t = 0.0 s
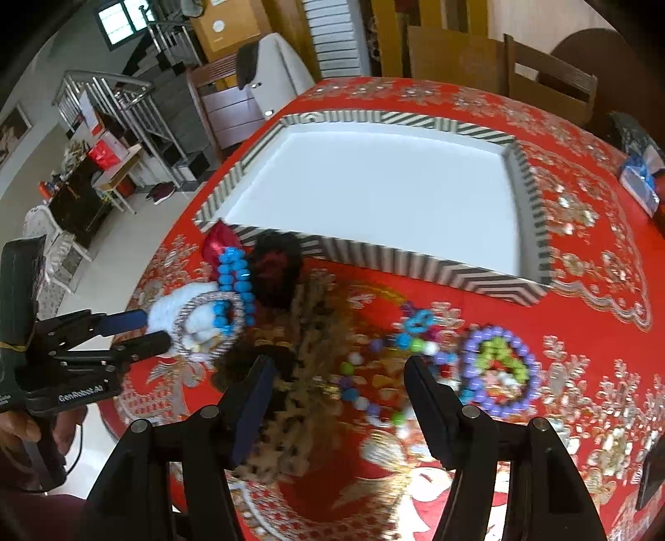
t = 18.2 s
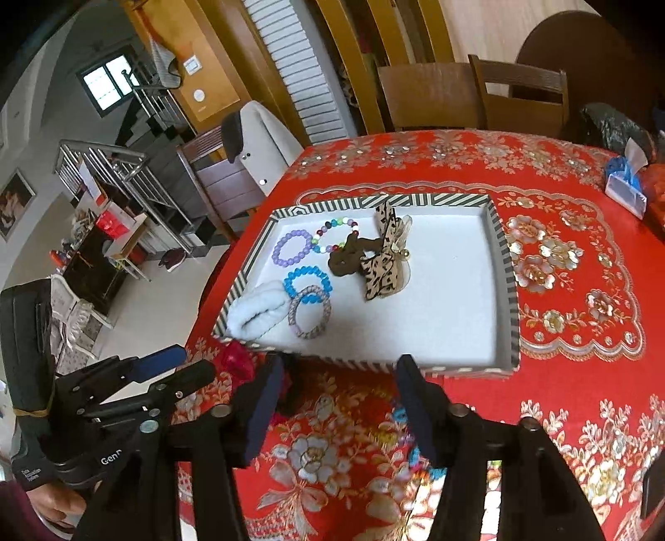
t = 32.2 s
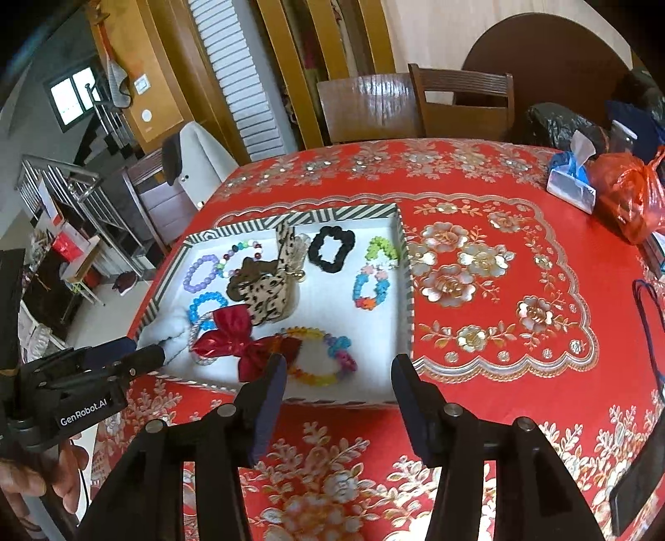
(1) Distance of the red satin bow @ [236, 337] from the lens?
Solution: 24.2 cm
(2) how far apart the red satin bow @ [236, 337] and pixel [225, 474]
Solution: 20.6 cm
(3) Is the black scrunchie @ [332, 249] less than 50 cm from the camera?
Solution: yes
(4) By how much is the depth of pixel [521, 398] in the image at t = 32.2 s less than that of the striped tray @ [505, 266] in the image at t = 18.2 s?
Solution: 6.2 cm
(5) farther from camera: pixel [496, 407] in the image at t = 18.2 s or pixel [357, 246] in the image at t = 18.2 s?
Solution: pixel [357, 246] in the image at t = 18.2 s
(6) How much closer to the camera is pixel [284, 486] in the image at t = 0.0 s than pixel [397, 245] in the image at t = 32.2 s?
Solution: 13.9 cm
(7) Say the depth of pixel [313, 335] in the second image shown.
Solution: 28.0 cm
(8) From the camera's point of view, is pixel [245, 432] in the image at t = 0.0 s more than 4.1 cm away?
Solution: yes
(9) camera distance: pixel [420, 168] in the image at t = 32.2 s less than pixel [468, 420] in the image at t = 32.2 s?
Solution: no
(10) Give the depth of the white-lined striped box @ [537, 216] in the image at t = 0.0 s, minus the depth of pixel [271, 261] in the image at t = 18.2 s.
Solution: -20.5 cm
